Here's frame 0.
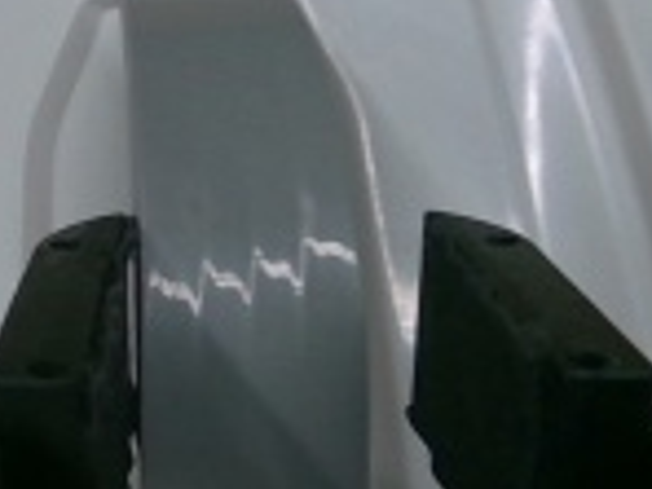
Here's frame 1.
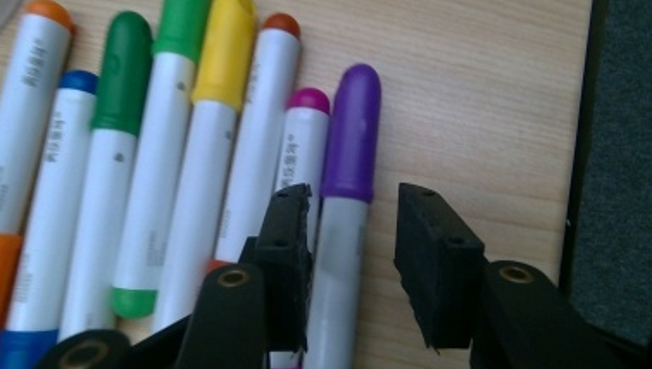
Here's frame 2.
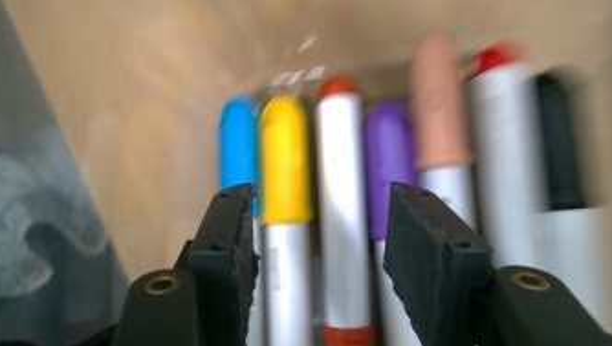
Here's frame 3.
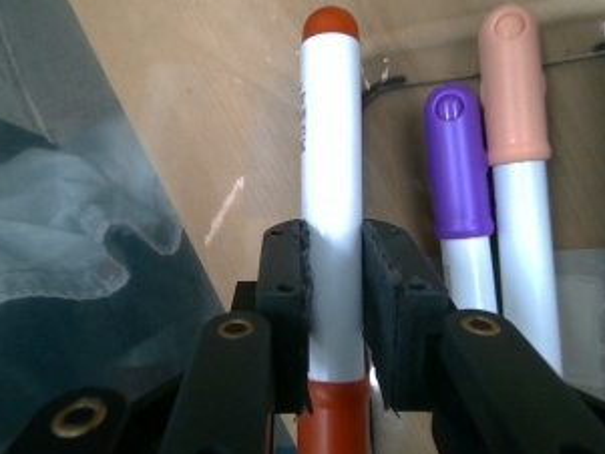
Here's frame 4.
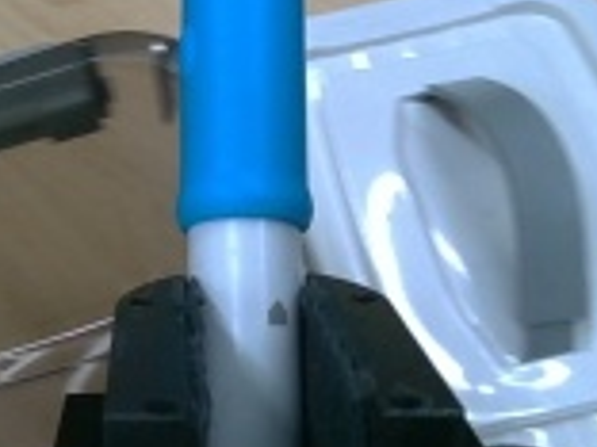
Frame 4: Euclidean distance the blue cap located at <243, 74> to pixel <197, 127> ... 1.0cm
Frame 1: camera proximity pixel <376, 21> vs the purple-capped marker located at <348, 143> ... the purple-capped marker located at <348, 143>
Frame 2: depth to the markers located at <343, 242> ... 13.6cm
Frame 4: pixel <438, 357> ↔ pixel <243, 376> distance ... 21.7cm
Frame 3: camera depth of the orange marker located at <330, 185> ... 10.6cm
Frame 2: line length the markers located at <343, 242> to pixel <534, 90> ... 8.1cm
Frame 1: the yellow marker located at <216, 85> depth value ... 12.8cm
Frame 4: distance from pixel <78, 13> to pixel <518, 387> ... 26.8cm
